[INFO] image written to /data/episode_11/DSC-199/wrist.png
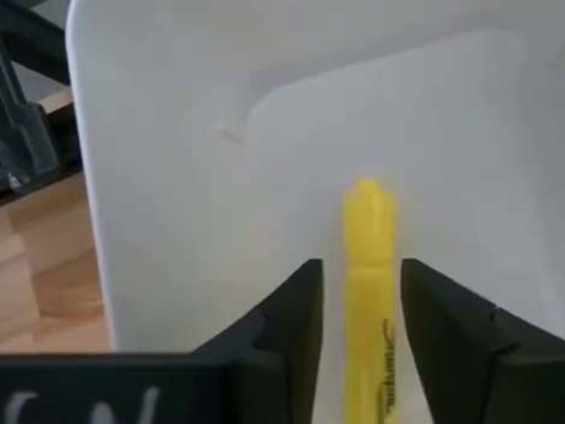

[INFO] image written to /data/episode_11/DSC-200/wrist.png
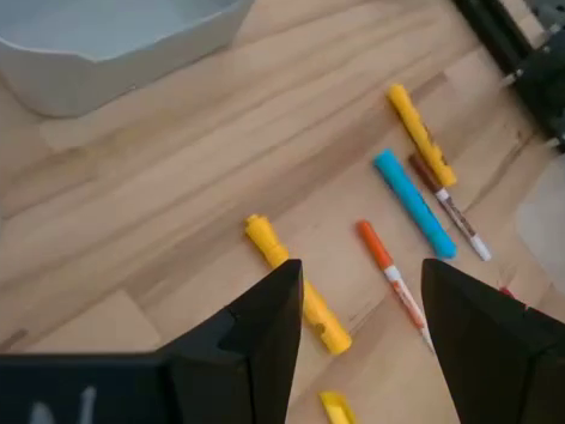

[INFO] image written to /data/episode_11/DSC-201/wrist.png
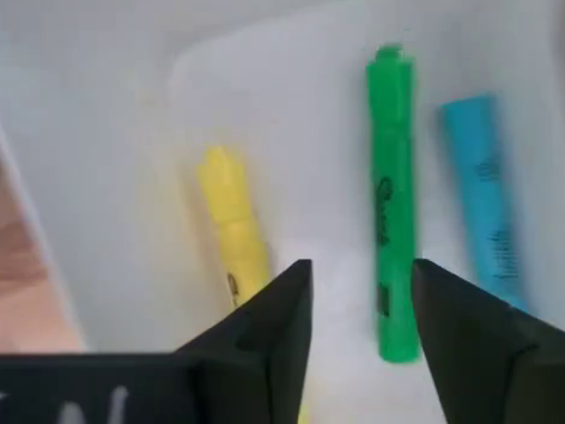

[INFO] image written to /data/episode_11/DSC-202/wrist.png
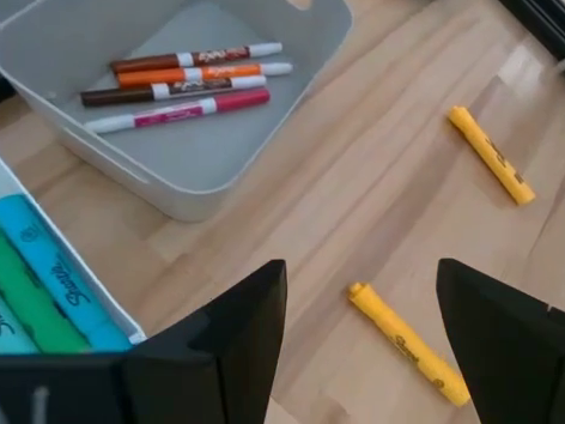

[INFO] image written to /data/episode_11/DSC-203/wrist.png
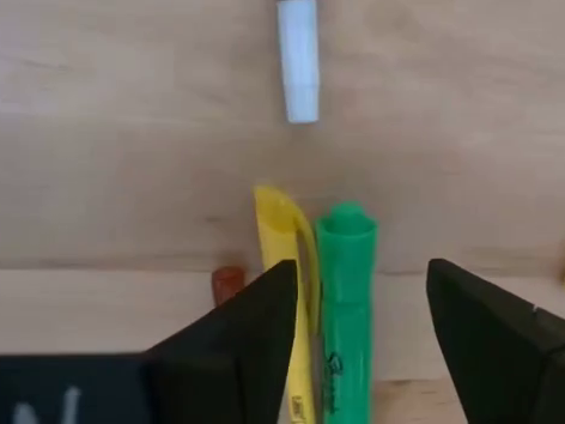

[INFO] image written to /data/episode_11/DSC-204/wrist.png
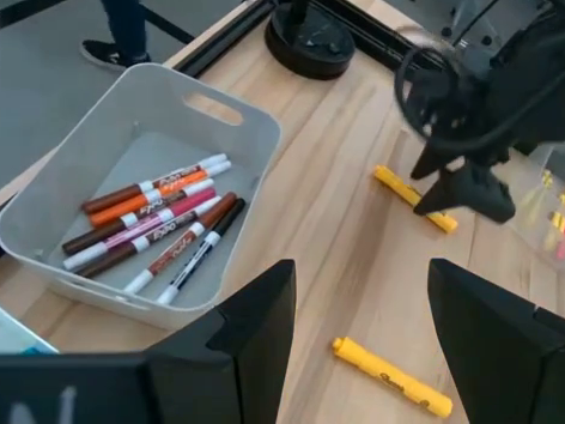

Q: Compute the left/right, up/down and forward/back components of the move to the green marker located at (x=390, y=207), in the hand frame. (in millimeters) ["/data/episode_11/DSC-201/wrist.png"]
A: 12 mm right, 7 mm up, 40 mm forward
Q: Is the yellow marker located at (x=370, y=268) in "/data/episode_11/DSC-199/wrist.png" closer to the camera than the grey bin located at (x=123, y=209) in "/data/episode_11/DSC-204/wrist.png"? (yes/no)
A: yes
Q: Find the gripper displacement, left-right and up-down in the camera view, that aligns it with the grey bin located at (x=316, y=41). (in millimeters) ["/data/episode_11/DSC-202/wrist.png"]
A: 22 mm left, 79 mm up
